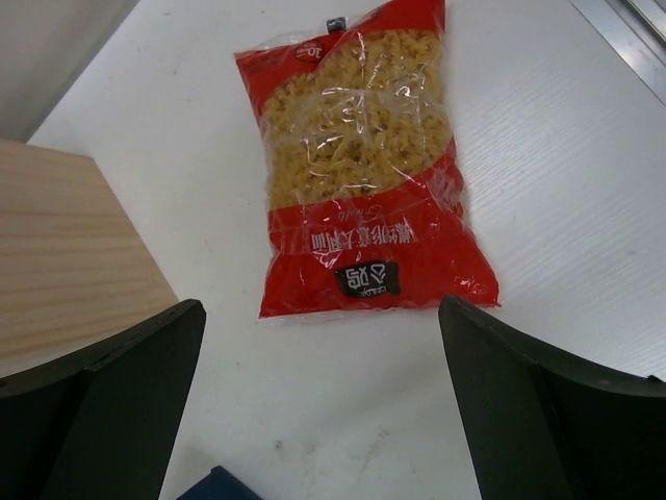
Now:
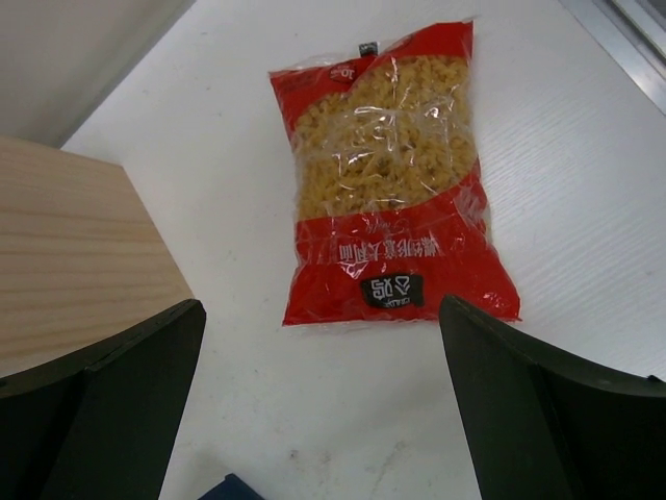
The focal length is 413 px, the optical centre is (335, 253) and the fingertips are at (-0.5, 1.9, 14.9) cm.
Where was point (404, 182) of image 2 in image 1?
[376, 166]
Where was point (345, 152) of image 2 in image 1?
[313, 137]
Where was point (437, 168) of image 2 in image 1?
[410, 150]
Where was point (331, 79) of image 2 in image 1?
[297, 59]
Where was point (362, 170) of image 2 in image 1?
[332, 155]
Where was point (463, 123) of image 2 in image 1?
[436, 101]
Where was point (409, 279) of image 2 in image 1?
[385, 267]
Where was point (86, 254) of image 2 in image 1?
[55, 253]
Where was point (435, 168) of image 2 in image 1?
[407, 150]
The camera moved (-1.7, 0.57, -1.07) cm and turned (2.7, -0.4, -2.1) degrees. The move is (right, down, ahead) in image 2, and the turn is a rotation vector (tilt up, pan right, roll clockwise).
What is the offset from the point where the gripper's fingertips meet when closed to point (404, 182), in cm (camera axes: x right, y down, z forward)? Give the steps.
Same point in image 1: (376, 166)
Lens distortion: small
Corrected for the turn = (376, 166) rotated by (-2.7, 0.4, 2.1) degrees = (381, 188)
Disparity in x = 381 - 404 = -23 px
Pixels from centre = 381 - 335 = 46 px
Depth = (focal length * move right - pixels from centre * move ahead) / disparity = (413 * (-1.7) - 46 * (-1.07)) / (-23) = (-702.1 - (-49.22)) / (-23) = -652.88 / (-23) = 28.4 cm
Right of the camera = (x - centre x) * depth / focal length = (404 - 335) * 28.4 / 413 = 4.7 cm
Down from the camera = (y - centre y) * depth / focal length = (182 - 253) * 28.4 / 413 = -4.9 cm
From the fingertips = (right, down, depth) - fingertips = (4.7, -4.9, 28.4) - (-0.5, 1.9, 14.9) = (5.2, -6.8, 13.5) cm
Would the fingertips close on that exact spot? no
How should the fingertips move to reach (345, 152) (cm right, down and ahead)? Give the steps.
Same point in image 1: (313, 137)
Lens distortion: small
Corrected for the turn = (313, 137) rotated by (-2.7, 0.4, 2.1) degrees = (320, 157)
Disparity in x = 320 - 345 = -25 px
Pixels from centre = 320 - 335 = -15 px
Depth = (focal length * move right - pixels from centre * move ahead) / disparity = (413 * (-1.7) - (-15) * (-1.07)) / (-25) = (-702.1 - 16.05) / (-25) = -718.15 / (-25) = 28.7 cm
Right of the camera = (x - centre x) * depth / focal length = (345 - 335) * 28.7 / 413 = 0.7 cm
Down from the camera = (y - centre y) * depth / focal length = (152 - 253) * 28.7 / 413 = -7.0 cm
From the fingertips = (right, down, depth) - fingertips = (0.7, -7.0, 28.7) - (-0.5, 1.9, 14.9) = (1.2, -8.9, 13.8) cm
Would the fingertips close on that exact spot? no
